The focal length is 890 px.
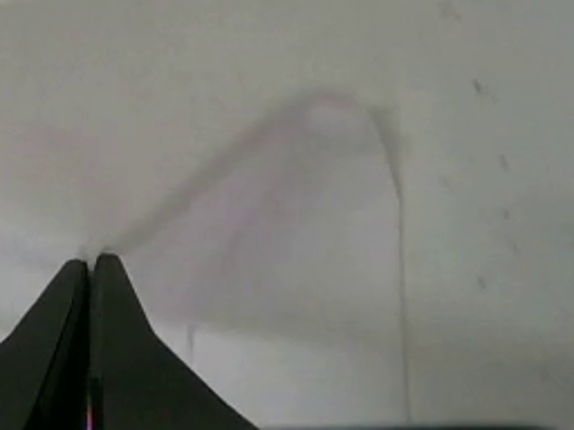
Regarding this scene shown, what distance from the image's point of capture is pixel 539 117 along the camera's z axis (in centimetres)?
21.2

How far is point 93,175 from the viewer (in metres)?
0.300

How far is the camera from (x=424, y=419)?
234 mm

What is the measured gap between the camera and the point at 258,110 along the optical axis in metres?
0.258

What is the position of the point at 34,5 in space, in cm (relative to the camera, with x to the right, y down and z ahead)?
(-9.4, -7.8, 31.6)

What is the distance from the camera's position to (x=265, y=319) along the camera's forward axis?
0.261m

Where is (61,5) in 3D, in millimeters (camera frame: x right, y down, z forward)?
(-81, -76, 307)

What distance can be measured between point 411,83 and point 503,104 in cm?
2.4

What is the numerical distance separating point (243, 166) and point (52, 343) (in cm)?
16.3

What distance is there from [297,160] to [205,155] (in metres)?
0.034

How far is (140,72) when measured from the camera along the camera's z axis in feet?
0.937

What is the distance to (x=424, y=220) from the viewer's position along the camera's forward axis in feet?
0.754

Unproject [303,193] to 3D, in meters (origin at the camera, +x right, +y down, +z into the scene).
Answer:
(0.004, -0.006, 0.251)

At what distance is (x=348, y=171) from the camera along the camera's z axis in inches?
9.53

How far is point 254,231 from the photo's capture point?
0.261 m
